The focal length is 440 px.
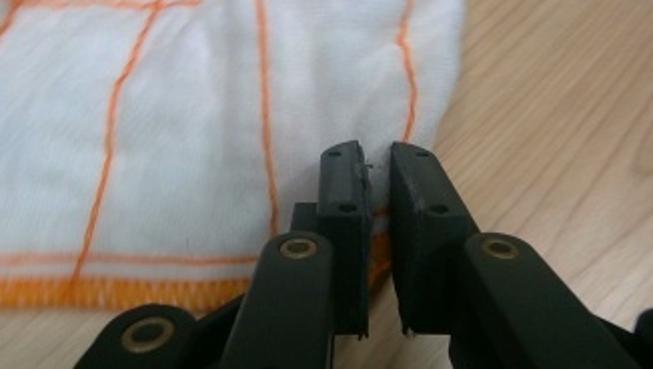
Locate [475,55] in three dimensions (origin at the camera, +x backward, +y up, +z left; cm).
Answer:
(-13.0, 4.0, -4.6)

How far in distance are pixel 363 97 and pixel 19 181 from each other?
9.4cm

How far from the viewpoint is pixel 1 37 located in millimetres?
133

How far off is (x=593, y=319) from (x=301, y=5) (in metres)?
0.11

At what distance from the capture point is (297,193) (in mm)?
99

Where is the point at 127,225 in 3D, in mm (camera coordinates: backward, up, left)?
(-111, -10, 51)

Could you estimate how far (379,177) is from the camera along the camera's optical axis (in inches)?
3.96

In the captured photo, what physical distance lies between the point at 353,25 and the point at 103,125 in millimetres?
72

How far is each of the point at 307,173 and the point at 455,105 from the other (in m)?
0.05

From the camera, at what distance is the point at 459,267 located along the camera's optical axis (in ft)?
0.23

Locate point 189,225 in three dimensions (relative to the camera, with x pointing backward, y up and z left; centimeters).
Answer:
(-10.2, -1.0, 3.2)

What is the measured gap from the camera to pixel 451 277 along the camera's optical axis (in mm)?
75

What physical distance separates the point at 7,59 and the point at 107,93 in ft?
0.12

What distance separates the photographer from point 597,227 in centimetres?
11.0

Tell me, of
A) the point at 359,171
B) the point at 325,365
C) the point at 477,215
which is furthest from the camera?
the point at 477,215

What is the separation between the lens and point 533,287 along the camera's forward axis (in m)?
0.06

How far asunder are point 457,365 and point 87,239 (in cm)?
9.2

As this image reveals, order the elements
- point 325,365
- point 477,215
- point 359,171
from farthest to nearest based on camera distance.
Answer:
point 477,215 → point 359,171 → point 325,365

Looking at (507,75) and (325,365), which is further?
(507,75)

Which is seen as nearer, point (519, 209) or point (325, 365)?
point (325, 365)

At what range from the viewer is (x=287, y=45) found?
0.12 m

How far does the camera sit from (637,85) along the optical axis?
0.414ft

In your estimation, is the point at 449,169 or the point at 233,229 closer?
the point at 233,229
